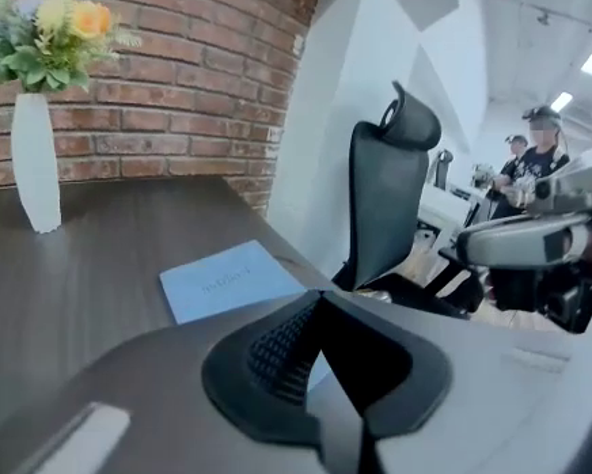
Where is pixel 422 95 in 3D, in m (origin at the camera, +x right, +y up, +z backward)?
(0.954, 1.035, -1.129)

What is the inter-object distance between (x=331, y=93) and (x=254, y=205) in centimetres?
46.6

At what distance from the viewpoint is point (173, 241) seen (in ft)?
1.05

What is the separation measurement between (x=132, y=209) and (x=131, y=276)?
17.7 centimetres

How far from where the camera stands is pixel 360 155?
444mm

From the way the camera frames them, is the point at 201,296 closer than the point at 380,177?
Yes

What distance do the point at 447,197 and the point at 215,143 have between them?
4.656 feet

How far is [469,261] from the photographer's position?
123mm

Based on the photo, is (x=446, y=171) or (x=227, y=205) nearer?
(x=227, y=205)

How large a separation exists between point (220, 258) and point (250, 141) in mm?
438

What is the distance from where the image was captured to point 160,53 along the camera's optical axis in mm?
305

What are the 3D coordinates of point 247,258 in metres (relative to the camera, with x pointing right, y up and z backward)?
(-0.072, -0.034, -0.312)

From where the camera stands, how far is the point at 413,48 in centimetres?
49.8

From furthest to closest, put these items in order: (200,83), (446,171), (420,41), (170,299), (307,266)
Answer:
(446,171) → (420,41) → (200,83) → (307,266) → (170,299)

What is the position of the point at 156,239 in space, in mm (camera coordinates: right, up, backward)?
(-228, -12, -311)

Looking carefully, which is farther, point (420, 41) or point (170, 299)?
point (420, 41)

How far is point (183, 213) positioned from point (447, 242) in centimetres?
103.4

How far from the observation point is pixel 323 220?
27.81 inches

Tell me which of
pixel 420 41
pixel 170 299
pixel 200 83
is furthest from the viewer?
pixel 420 41

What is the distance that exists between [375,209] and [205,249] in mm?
440

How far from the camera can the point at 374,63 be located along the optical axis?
0.45 m

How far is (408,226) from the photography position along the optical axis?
0.70m

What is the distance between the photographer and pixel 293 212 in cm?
67.8
